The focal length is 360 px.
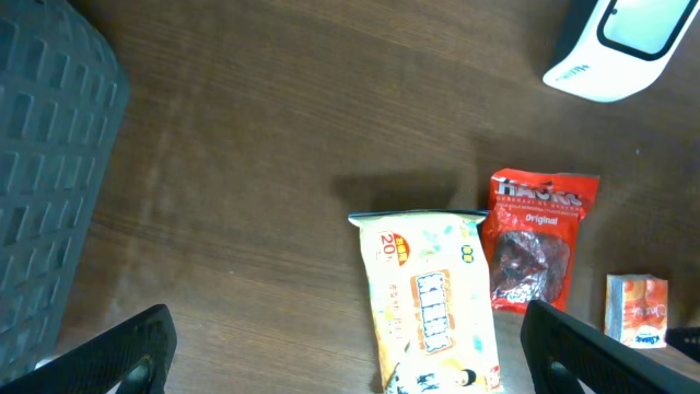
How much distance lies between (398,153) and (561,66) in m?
0.186

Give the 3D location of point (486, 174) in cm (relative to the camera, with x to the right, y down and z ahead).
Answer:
(14.8, -2.5, 38.8)

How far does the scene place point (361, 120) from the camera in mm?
375

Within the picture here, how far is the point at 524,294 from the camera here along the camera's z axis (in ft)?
1.195

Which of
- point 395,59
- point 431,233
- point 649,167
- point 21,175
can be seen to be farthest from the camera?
point 649,167

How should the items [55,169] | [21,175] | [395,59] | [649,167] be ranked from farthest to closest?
1. [649,167]
2. [395,59]
3. [55,169]
4. [21,175]

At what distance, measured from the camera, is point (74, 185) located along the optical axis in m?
0.287

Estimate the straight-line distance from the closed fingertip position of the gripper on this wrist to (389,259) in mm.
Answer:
251

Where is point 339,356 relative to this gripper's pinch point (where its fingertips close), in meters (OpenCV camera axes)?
(-0.011, 0.136, 0.285)

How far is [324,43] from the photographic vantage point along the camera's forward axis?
36.9 cm

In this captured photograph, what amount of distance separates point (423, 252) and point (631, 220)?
262 millimetres

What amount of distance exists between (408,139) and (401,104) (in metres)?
0.038

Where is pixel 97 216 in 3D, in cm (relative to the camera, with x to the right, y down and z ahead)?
(-25.4, 1.8, 35.3)

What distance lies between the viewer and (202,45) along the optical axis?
358 mm

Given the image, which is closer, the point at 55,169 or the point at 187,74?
the point at 55,169

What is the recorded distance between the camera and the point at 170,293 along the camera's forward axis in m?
0.362

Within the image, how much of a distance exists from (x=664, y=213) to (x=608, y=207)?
0.071 metres

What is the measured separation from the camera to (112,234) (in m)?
0.355

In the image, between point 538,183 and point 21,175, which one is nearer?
point 21,175

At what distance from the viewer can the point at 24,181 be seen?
22.5 centimetres

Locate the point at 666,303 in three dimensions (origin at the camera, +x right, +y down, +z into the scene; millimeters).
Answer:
(345, 116, 384)

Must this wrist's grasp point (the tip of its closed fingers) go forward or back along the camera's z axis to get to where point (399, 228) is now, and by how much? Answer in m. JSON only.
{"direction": "forward", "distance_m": 0.246}

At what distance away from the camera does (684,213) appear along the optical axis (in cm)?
41.0

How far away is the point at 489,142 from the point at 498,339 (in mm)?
220

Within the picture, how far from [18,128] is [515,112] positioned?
1.387ft

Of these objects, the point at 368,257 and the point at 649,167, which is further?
the point at 649,167

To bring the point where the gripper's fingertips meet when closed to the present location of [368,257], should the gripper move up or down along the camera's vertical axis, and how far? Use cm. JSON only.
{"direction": "down", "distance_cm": 2.4}
